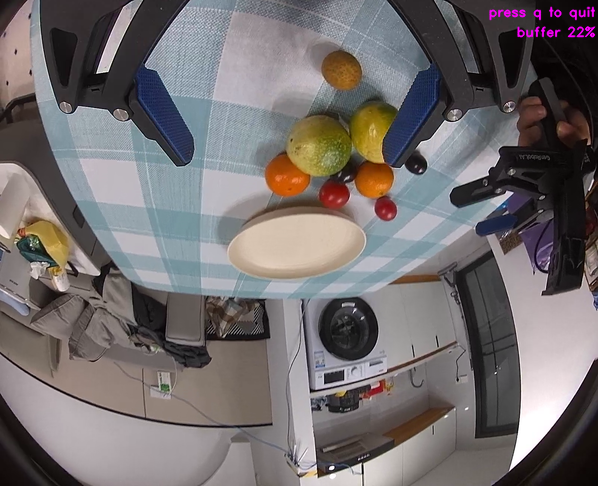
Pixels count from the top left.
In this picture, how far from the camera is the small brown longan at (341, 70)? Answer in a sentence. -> The z-distance from the camera to the small brown longan at (341, 70) is 11.6 centimetres.
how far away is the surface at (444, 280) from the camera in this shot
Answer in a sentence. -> From where the picture was taken, the surface at (444, 280) is about 215.2 centimetres away.
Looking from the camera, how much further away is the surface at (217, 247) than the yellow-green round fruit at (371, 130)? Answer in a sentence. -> From the viewpoint, the surface at (217, 247) is farther than the yellow-green round fruit at (371, 130) by approximately 20.2 centimetres.
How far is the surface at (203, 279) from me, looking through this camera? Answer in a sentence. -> Looking through the camera, the surface at (203, 279) is about 45.1 centimetres away.
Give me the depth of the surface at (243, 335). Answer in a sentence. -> The estimated depth of the surface at (243, 335) from the camera is 169.9 centimetres.
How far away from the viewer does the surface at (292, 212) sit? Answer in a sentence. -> From the viewpoint of this photo, the surface at (292, 212) is 24.2 centimetres away.
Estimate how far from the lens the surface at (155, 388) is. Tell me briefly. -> The scene depth at the surface at (155, 388) is 122.1 centimetres.
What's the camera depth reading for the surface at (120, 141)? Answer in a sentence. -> From the lens, the surface at (120, 141) is about 16.1 centimetres away.
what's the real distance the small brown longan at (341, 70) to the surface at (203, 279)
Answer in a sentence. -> Taking depth into account, the small brown longan at (341, 70) and the surface at (203, 279) are 44.7 centimetres apart.
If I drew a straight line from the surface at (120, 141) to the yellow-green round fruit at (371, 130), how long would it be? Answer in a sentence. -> The estimated distance from the yellow-green round fruit at (371, 130) to the surface at (120, 141) is 21.7 centimetres.
